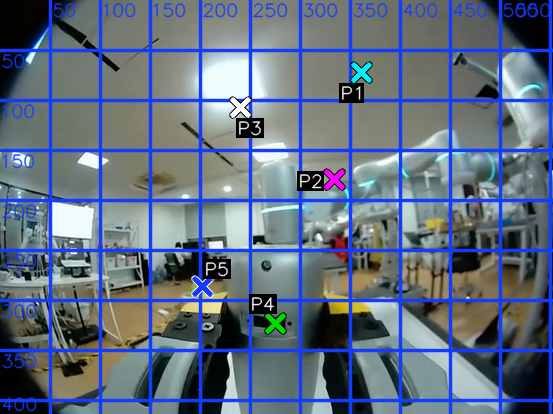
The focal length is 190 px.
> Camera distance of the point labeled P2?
From the look of it, the point labeled P2 is 16.4 feet from the camera.
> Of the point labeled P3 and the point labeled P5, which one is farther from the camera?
Of the point labeled P5 and the point labeled P3, the camera is farther from the point labeled P5.
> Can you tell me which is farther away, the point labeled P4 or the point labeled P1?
Out of the point labeled P4 and the point labeled P1, the one further from the camera is the point labeled P1.
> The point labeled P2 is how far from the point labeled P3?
Between the point labeled P3 and the point labeled P2, the distance is 11.7 feet.
